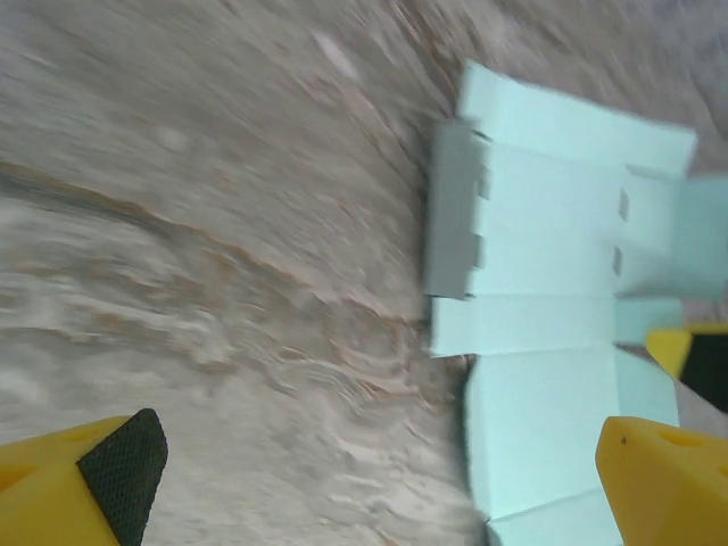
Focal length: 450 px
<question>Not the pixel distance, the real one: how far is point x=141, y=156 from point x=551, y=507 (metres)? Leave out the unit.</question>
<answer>0.325</answer>
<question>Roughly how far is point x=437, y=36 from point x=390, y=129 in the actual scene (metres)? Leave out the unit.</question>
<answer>0.095</answer>
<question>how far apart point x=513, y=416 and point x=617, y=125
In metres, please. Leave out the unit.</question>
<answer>0.224</answer>
